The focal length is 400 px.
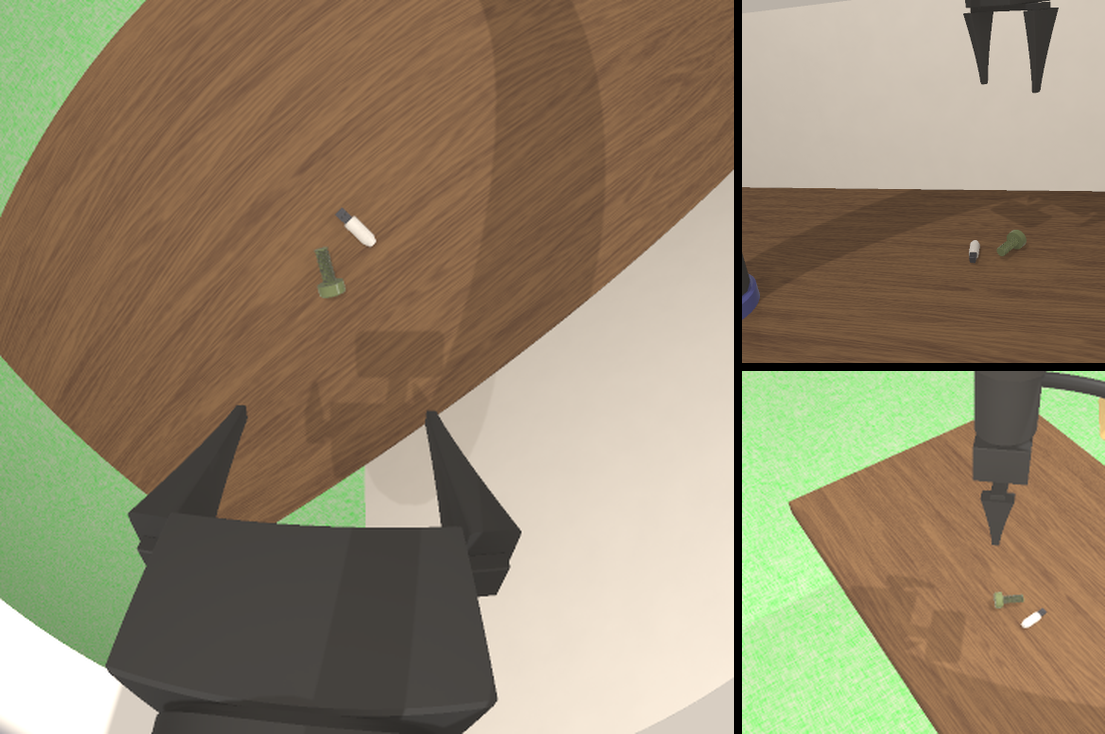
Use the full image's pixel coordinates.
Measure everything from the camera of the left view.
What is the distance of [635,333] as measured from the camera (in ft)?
2.23

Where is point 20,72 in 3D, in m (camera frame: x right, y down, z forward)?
(-1.128, -0.966, 0.712)

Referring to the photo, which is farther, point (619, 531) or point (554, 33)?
point (619, 531)

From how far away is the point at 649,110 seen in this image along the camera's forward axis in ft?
0.88

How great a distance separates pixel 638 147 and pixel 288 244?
0.35 m

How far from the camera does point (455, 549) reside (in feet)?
0.26

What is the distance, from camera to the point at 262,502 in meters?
0.46

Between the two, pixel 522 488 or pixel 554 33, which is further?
pixel 522 488

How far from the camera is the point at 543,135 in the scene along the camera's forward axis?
0.29 metres

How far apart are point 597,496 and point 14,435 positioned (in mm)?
2117

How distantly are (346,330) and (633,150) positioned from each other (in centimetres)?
33.2

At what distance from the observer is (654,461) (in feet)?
1.58

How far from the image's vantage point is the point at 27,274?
326mm

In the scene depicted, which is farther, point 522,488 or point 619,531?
point 522,488

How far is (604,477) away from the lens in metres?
0.53

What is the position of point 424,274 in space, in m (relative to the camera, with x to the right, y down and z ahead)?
(0.050, -0.081, 0.344)

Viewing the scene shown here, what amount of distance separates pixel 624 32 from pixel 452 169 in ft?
0.79
